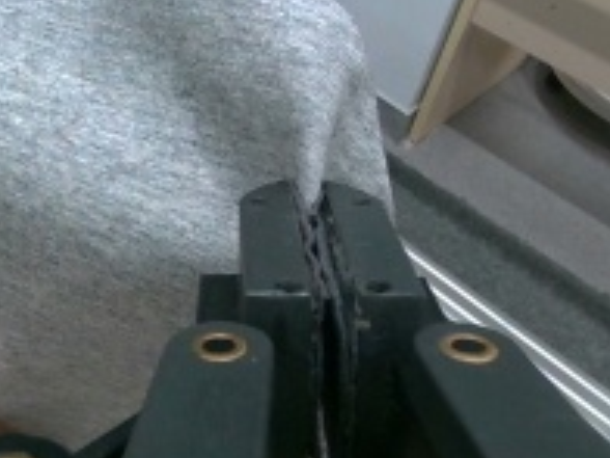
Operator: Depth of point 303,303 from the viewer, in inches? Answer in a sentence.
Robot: Relative to the camera, point 303,303 sits at a depth of 3.2 inches.
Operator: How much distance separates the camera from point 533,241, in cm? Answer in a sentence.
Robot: From the viewpoint of this photo, point 533,241 is 142.4 centimeters away.
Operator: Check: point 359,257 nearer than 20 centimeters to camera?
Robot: Yes
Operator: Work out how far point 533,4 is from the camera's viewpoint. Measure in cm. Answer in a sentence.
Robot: The distance from the camera to point 533,4 is 126.7 centimeters.
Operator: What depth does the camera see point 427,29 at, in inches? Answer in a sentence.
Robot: Measured from the camera, point 427,29 is 54.7 inches away.
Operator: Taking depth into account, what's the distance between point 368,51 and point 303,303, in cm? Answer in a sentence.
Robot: The 3D distance between point 368,51 and point 303,303 comes to 148.8 centimeters.
